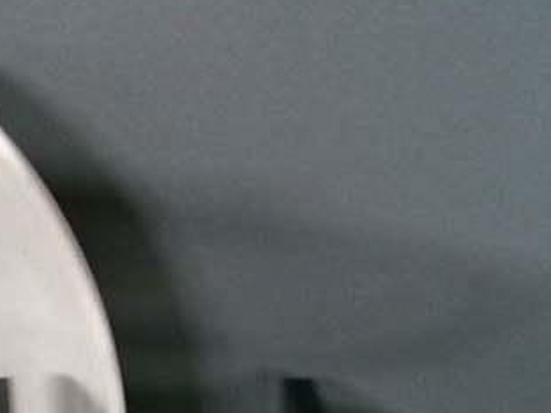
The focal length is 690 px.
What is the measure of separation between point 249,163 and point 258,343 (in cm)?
4.3

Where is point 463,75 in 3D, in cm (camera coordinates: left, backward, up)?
(-3.8, -14.6, 2.7)

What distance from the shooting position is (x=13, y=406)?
0.545ft

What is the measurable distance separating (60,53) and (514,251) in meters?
0.109

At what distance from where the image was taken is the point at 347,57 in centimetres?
14.7

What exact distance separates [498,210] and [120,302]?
0.088 m

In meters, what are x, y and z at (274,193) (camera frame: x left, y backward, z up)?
(0.001, -0.155, 0.003)

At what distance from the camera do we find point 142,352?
167 mm

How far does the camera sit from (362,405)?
0.163 m

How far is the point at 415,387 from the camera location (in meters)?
0.161

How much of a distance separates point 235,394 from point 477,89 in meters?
0.088

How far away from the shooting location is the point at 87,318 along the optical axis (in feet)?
0.495

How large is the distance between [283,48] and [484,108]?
4.3 centimetres

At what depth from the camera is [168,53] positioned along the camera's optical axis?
15.1cm

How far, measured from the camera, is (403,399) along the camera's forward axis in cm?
16.2

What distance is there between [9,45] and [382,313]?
106 millimetres

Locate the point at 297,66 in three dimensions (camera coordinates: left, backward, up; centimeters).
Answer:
(-0.4, -14.8, 3.0)

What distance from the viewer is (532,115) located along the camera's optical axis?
14.6cm
